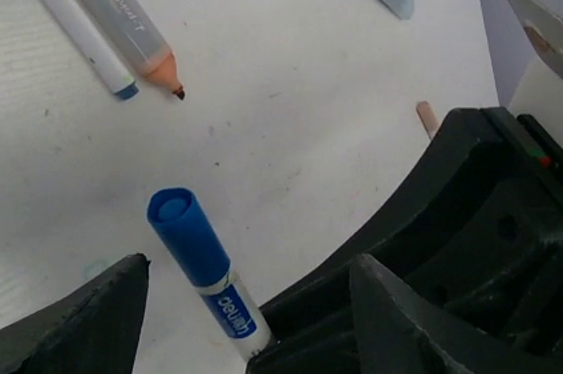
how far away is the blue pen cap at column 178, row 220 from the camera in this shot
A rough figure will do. 14 cm.
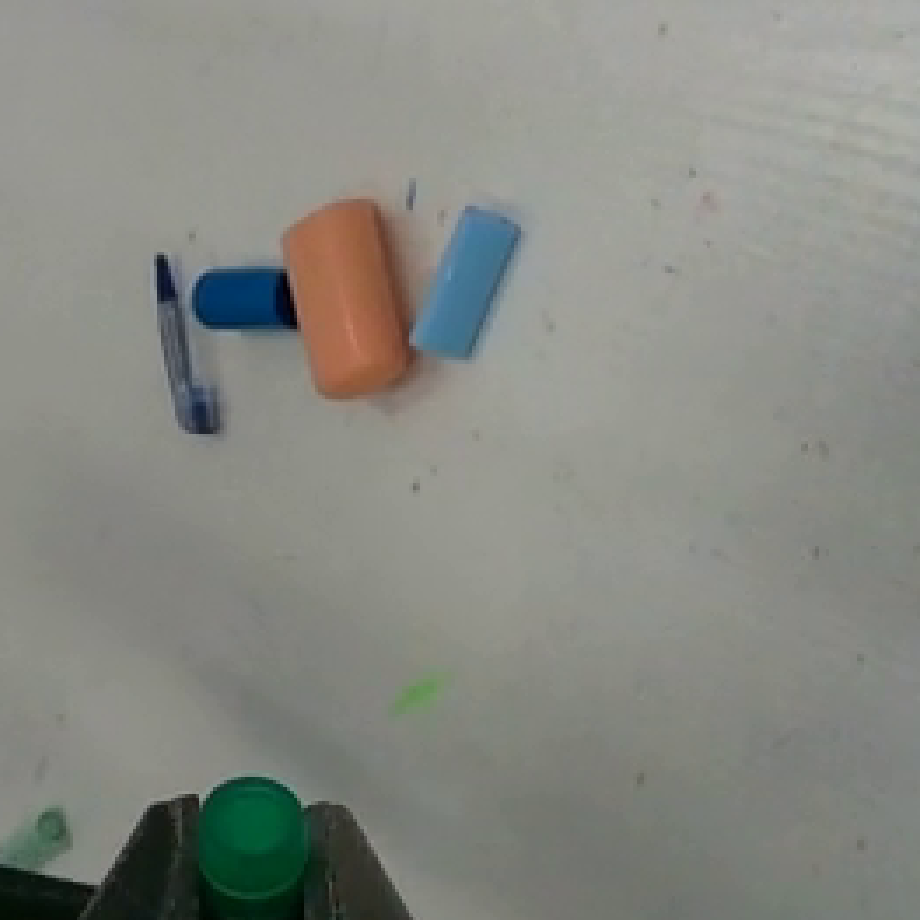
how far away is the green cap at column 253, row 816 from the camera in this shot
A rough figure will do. 12 cm.
